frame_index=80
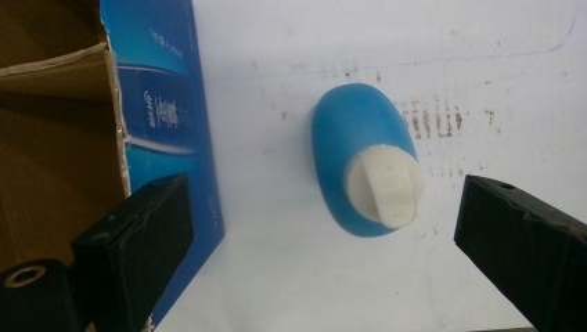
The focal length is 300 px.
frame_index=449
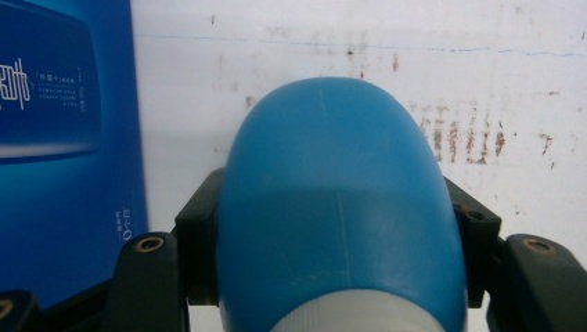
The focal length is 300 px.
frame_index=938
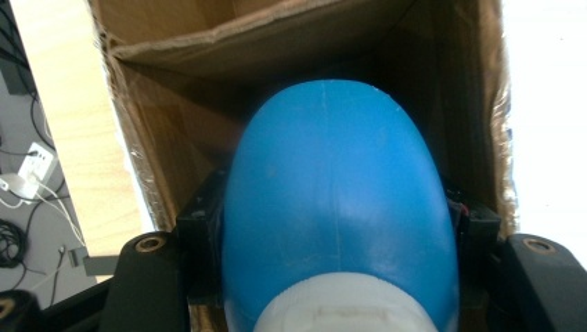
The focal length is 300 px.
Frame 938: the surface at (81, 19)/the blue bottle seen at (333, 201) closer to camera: blue bottle seen at (333, 201)
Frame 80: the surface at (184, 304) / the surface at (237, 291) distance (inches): 2.4
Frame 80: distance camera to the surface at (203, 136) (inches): 11.3
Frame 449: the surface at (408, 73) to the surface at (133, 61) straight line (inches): 7.4
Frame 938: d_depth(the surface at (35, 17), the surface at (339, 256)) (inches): 8.3
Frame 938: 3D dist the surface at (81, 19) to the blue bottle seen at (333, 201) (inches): 12.4
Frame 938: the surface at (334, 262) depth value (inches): 2.5
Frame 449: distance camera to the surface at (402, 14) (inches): 7.8
